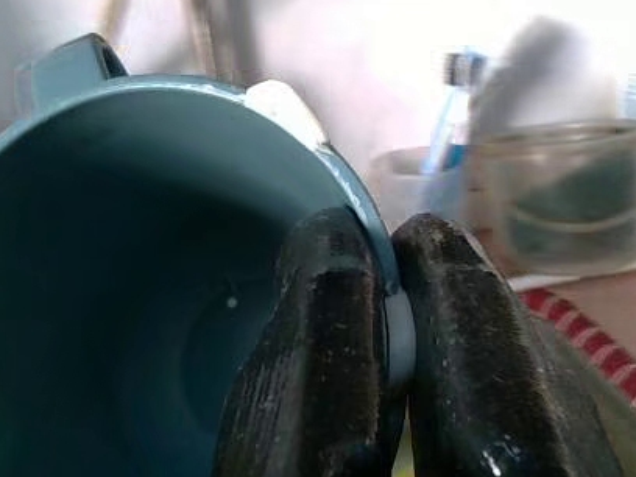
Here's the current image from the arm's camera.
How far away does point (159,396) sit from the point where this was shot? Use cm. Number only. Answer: 12.5
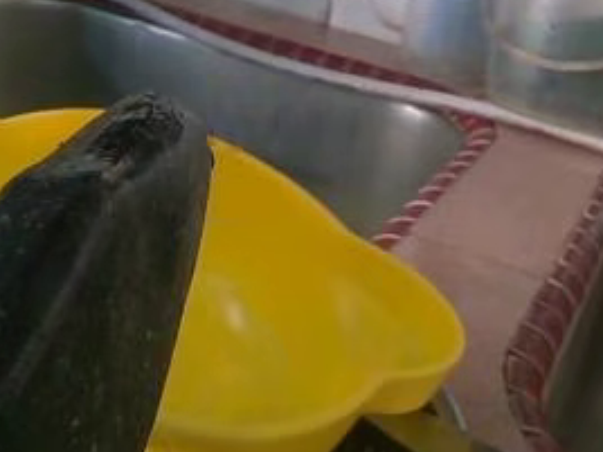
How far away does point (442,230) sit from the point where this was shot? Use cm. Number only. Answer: 40.0
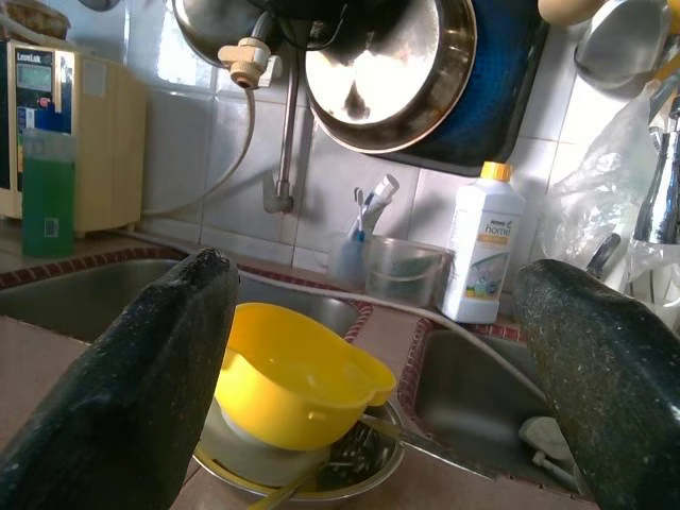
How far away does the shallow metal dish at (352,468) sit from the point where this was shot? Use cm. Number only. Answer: 25.4
